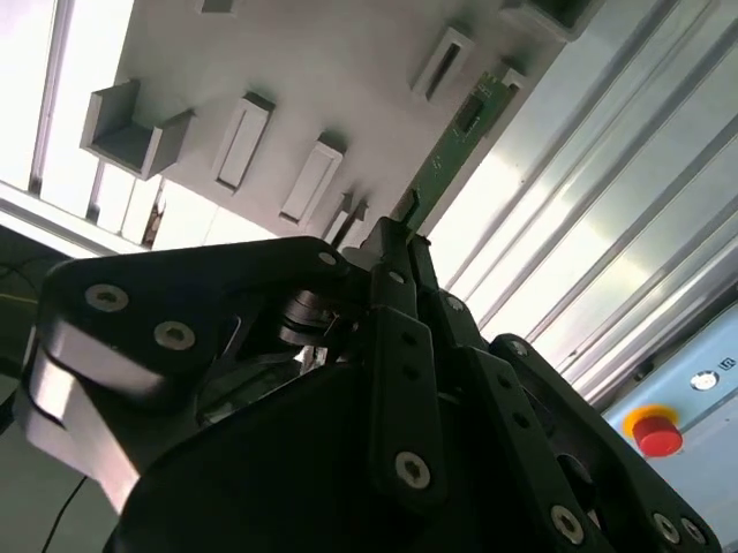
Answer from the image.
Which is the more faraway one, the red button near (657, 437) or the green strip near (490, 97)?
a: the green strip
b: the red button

b: the red button

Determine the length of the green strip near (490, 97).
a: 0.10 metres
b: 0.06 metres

b: 0.06 metres

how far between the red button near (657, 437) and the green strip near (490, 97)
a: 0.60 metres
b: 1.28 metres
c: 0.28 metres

c: 0.28 metres

